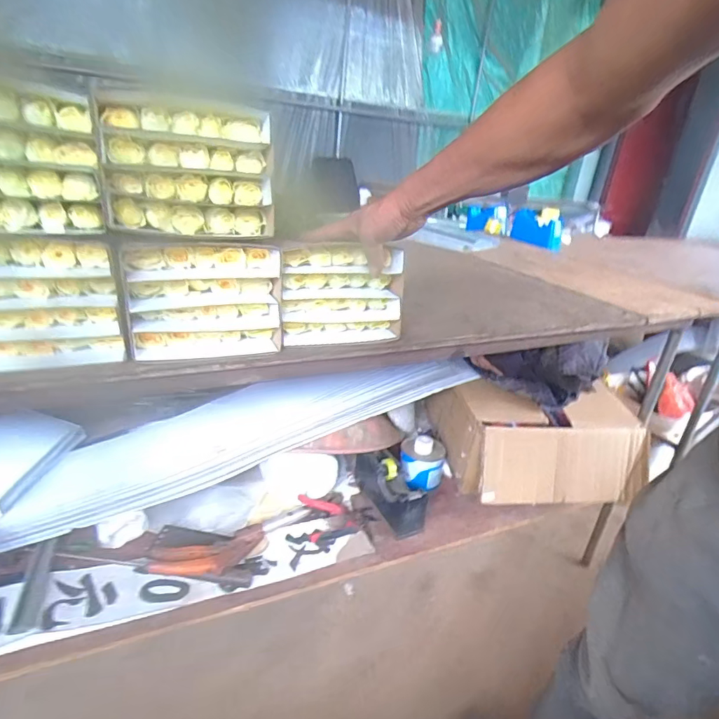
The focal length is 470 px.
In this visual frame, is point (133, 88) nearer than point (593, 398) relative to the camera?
No

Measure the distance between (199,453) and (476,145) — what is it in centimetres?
66.6

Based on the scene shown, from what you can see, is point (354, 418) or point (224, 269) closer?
point (224, 269)

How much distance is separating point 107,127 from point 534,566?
1.309 metres

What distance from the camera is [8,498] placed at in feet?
2.298

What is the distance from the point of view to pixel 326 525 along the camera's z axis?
88.7cm

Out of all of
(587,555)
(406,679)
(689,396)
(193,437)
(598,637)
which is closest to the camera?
(598,637)

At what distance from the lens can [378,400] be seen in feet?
3.059

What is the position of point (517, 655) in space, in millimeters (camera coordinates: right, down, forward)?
(344, 645, 1014)

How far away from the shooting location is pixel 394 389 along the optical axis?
3.088ft

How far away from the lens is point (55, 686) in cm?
85.3

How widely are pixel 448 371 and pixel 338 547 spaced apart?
0.410 metres

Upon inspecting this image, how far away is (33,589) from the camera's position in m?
0.710

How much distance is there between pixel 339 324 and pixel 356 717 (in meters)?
0.785

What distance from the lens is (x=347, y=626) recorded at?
1.037 metres

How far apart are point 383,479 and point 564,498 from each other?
0.357 m

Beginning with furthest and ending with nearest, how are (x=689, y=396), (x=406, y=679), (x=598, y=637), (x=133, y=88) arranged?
(x=133, y=88), (x=689, y=396), (x=406, y=679), (x=598, y=637)

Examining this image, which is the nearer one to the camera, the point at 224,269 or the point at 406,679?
the point at 224,269

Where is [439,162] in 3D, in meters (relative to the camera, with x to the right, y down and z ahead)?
(0.085, -0.211, 0.499)

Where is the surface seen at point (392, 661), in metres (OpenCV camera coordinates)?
(0.069, 0.638, 0.985)

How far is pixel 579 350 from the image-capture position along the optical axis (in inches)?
33.98

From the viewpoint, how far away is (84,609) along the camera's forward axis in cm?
68.6

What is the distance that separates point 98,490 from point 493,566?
0.968 meters
